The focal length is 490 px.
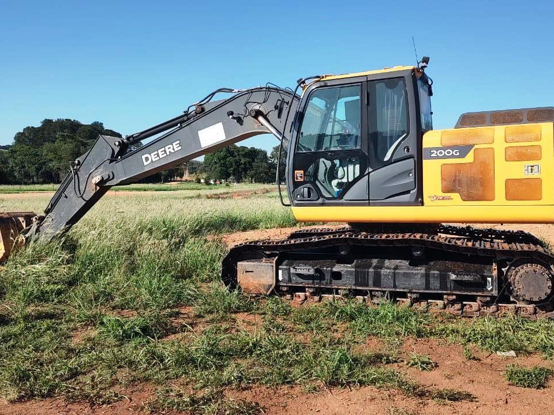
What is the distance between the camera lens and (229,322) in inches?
220

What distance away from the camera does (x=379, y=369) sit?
4.09 metres

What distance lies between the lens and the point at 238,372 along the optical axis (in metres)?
4.01

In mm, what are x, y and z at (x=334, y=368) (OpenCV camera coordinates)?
(472, 1327, 4032)

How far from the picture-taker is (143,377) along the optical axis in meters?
4.03

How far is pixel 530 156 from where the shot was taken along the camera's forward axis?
5.23 metres

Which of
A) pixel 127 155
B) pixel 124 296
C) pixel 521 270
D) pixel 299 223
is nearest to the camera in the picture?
pixel 521 270

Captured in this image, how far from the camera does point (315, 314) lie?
5.64 meters

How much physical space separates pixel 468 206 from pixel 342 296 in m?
1.87

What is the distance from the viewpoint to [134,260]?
826 centimetres

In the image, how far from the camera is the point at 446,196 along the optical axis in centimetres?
548

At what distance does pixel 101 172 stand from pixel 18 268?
6.25 ft

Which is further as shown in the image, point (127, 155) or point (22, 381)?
point (127, 155)

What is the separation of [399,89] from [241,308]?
3.24 meters

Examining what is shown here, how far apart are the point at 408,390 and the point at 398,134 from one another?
3016 millimetres

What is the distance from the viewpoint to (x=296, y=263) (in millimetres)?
6389

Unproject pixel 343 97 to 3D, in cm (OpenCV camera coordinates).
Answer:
(81, -135, 598)

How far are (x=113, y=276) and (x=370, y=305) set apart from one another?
3824mm

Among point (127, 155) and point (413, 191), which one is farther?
point (127, 155)

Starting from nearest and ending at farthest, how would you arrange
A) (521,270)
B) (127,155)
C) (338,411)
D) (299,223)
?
(338,411) → (521,270) → (127,155) → (299,223)

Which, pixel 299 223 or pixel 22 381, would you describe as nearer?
pixel 22 381

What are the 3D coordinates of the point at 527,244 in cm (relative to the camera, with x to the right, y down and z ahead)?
(299, 44, 584)

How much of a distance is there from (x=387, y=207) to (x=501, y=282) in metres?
1.55
